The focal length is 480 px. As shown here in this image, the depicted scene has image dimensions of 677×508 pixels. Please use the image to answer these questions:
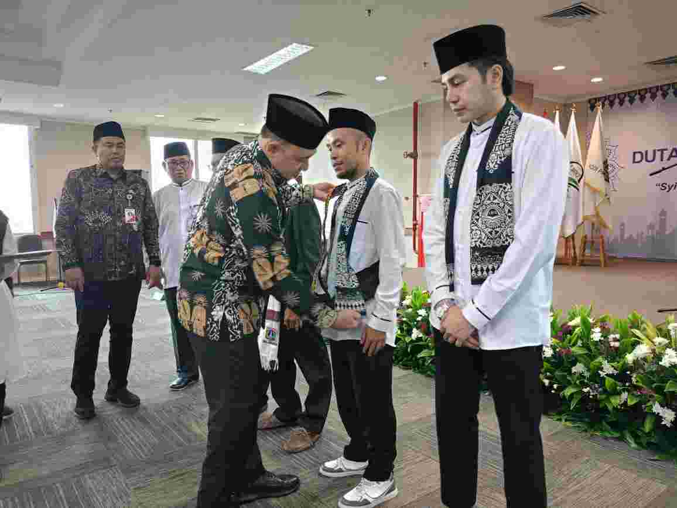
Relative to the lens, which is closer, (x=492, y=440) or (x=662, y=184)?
(x=492, y=440)

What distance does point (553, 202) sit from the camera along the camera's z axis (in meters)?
1.18

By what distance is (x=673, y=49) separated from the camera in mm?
6082

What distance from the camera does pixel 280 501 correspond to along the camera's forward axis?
6.11ft

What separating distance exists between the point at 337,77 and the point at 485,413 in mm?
5875

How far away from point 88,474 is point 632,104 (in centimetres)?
943

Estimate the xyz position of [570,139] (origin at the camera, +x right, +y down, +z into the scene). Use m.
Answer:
(3.11, -1.53, 6.43)

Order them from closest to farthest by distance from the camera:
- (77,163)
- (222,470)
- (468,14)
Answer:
(222,470) → (468,14) → (77,163)

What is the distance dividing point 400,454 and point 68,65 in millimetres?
6651

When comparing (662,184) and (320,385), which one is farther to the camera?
(662,184)

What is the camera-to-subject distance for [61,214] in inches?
100

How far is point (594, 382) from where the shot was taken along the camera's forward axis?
2406 millimetres

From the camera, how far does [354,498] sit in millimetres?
1752

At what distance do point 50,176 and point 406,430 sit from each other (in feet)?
33.5

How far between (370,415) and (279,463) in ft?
2.26

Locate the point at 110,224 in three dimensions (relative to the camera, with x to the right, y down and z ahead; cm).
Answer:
(-125, -16, 264)

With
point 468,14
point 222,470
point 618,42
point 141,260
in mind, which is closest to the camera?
point 222,470

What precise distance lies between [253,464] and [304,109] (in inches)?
53.6

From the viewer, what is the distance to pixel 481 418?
255cm

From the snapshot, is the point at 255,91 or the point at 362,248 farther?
the point at 255,91

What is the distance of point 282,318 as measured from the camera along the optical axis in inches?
65.3

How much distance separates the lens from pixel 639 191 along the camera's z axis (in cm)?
837

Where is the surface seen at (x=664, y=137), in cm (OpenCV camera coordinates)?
(542, -194, 796)
